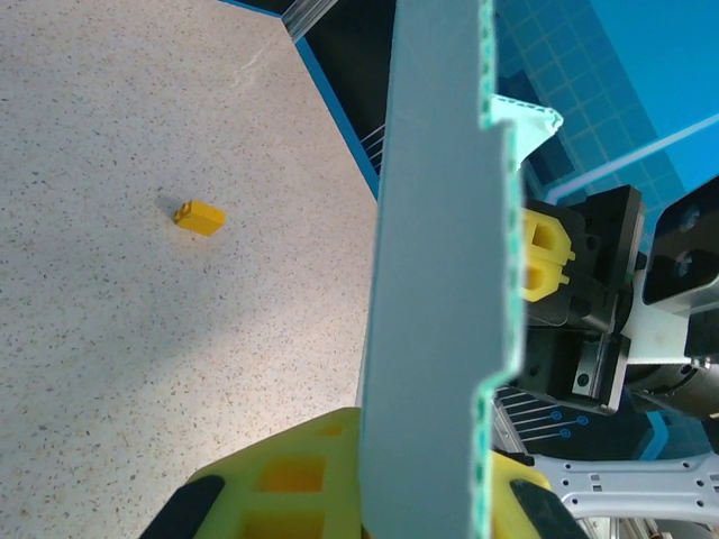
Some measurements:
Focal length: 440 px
i need the depth for the point at <356, 328>
Answer in cm. Return JSON.
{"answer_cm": 60.1}
I need to know: is the point at <303, 142> over 40cm from the camera? Return JSON.
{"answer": true}
Guess how far the point at <162, 326> is from the lens. Answer in cm. Return JSON.
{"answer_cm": 39.7}
If I'm looking through this camera, how far away is the point at <111, 117>? Answer in cm. Return JSON.
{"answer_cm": 44.0}
Based on this photo, what's the distance between the point at <303, 142> and the point at <356, 328>? Answer in cm. Return JSON.
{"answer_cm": 30.1}
Could you estimate how far the point at <661, 505> is from the camera? Answer in cm. Return JSON.
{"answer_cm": 43.2}
